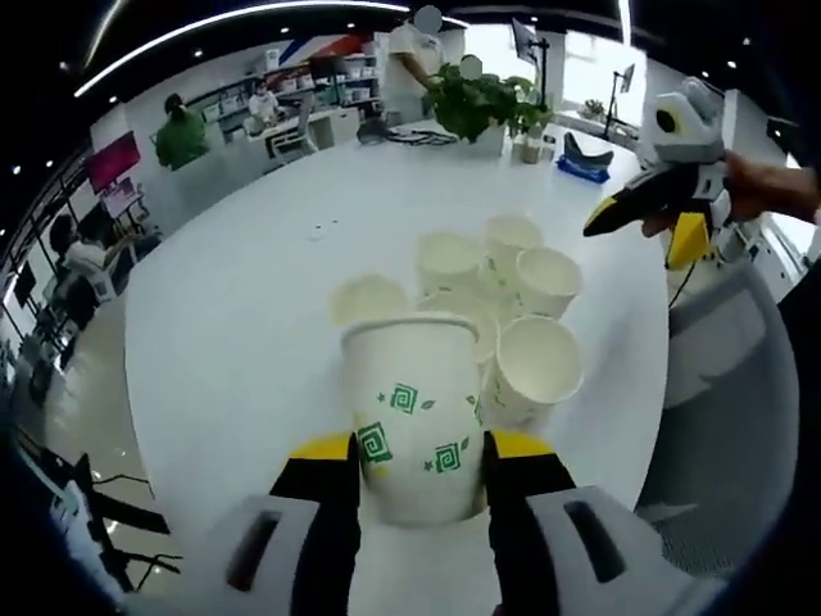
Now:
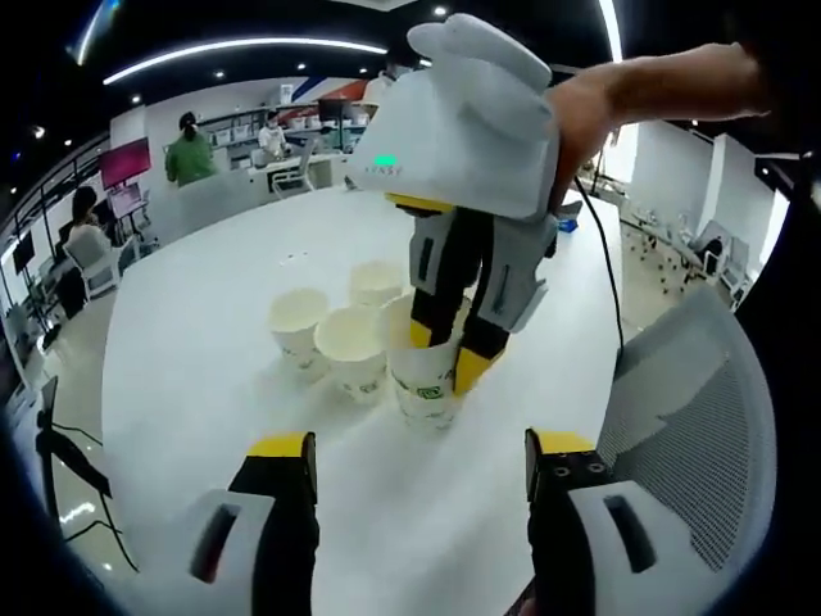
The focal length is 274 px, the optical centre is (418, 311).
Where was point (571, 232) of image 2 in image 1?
[602, 183]
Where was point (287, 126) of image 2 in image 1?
[278, 89]
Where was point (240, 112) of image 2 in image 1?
[226, 85]
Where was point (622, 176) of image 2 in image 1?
[634, 120]
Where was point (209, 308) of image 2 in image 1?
[237, 300]
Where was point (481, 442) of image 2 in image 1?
[571, 422]
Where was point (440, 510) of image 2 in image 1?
hidden
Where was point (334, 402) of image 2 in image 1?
hidden
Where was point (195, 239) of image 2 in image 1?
[202, 221]
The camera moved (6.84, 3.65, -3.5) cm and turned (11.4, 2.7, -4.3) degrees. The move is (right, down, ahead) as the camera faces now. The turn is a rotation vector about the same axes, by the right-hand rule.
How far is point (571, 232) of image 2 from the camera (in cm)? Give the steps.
Match in image 1: (602, 183)
Lens distortion: too large to triangulate
Depth ≈ 75.7 cm
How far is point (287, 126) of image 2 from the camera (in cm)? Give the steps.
Match in image 1: (278, 89)
Lens distortion: too large to triangulate
Depth ≈ 344.7 cm
